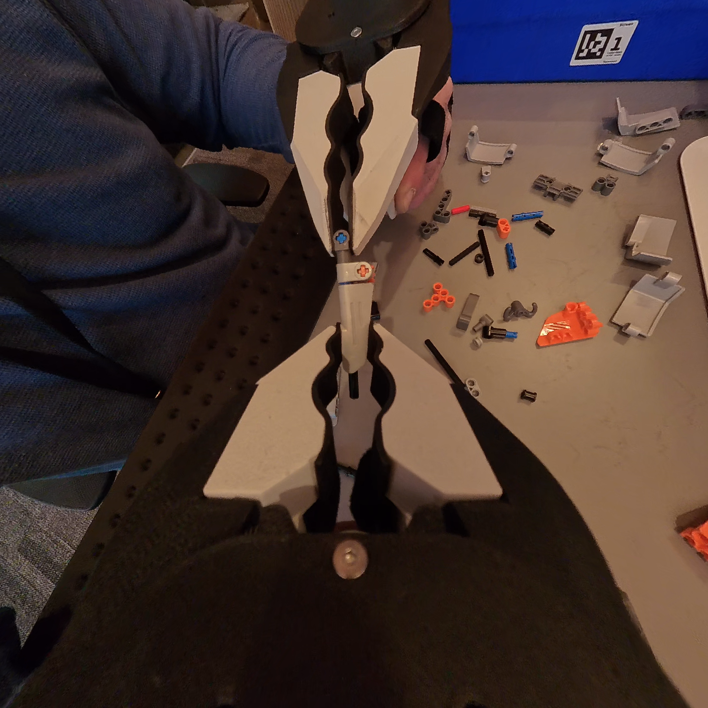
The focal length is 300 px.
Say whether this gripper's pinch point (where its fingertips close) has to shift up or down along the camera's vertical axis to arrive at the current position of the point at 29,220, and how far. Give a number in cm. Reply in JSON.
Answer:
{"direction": "up", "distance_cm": 7.2}

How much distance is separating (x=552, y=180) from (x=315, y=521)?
34.2cm

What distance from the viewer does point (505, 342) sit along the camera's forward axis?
9.03 inches

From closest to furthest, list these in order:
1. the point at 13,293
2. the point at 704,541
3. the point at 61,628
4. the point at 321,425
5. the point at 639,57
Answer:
the point at 321,425
the point at 704,541
the point at 13,293
the point at 61,628
the point at 639,57

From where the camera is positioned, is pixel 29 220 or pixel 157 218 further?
pixel 157 218

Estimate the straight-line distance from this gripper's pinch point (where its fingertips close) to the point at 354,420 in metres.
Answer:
0.106

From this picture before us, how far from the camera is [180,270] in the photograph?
267 millimetres

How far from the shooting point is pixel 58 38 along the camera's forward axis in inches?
7.81

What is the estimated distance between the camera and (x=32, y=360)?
195 millimetres

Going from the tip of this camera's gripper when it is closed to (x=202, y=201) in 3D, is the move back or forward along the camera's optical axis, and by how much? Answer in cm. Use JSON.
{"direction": "forward", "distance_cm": 14.7}

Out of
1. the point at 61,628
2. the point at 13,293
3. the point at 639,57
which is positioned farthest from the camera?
the point at 639,57

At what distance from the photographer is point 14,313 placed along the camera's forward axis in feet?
0.625

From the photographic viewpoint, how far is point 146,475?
0.762ft

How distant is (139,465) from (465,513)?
268 millimetres

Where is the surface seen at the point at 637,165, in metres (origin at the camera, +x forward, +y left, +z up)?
(0.253, -0.241, 0.160)

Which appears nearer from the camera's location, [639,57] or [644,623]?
[644,623]

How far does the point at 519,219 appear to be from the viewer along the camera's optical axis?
259mm

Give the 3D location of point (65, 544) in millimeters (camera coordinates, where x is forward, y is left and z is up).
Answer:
(1077, 1047, -692)

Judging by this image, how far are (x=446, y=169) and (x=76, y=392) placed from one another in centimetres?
37.7

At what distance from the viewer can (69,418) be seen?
0.224 m

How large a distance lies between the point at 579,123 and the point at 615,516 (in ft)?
1.113

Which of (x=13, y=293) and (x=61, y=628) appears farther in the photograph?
(x=61, y=628)

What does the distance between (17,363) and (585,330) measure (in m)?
0.386

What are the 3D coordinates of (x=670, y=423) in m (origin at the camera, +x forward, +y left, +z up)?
(0.190, -0.202, -0.044)

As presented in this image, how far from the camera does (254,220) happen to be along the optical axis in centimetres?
54.8

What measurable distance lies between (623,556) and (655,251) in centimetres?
21.5

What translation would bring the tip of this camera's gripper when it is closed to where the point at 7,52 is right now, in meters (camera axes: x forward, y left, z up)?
(0.024, 0.207, 0.165)
